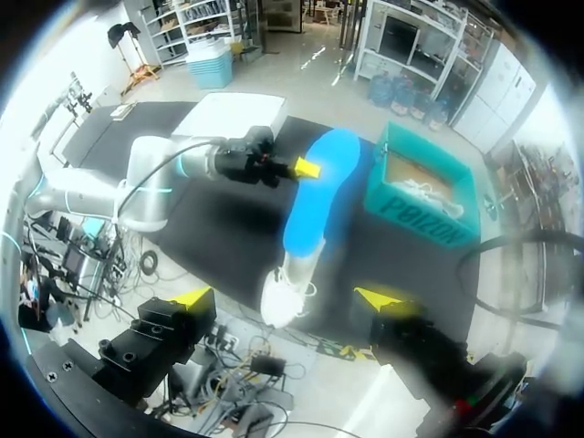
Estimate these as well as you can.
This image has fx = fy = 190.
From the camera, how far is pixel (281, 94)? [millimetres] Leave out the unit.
1980
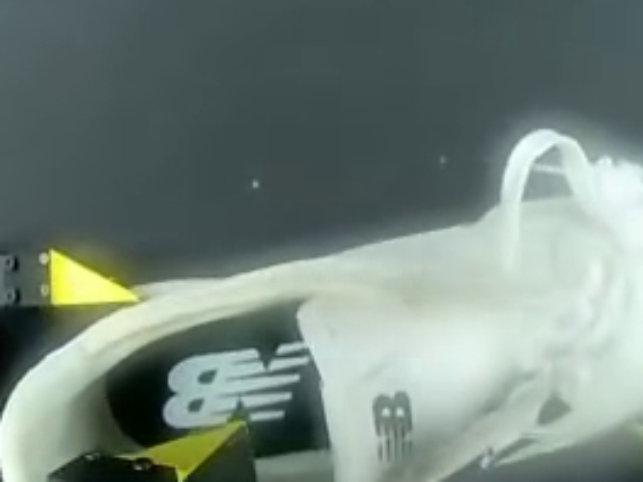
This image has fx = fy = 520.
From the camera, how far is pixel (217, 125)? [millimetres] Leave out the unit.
230
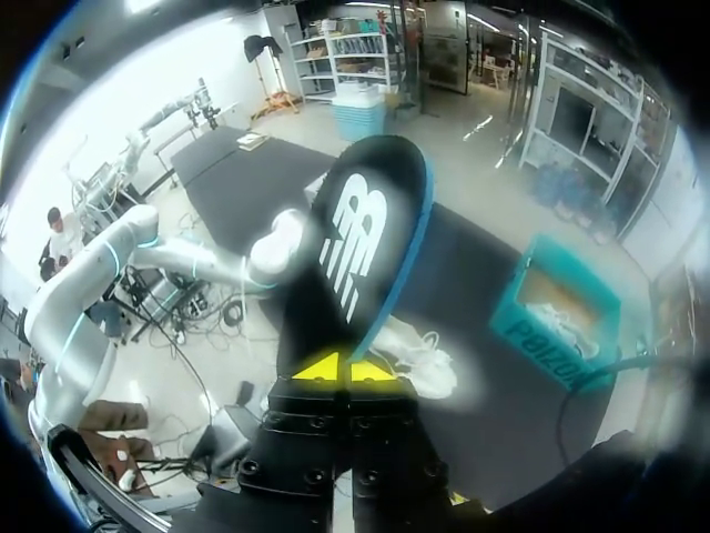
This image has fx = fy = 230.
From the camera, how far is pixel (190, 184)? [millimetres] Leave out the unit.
1262
